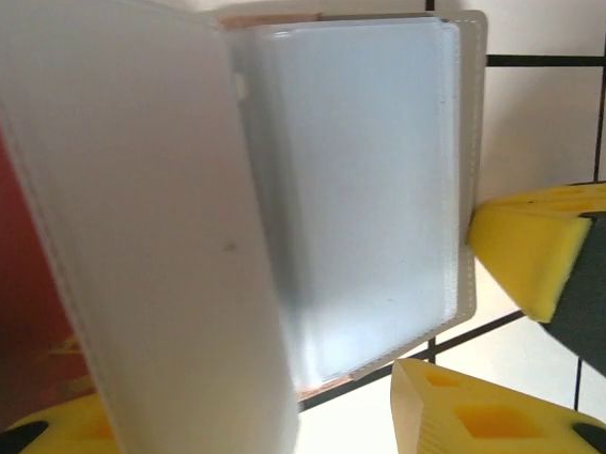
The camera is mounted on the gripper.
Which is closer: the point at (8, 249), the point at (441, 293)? The point at (8, 249)
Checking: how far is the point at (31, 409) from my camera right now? Approximately 89 mm
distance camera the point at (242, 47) Approximately 96 mm
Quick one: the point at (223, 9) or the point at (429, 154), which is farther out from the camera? The point at (429, 154)
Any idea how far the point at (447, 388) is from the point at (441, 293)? Approximately 67 mm
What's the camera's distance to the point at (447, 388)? Approximately 76 mm
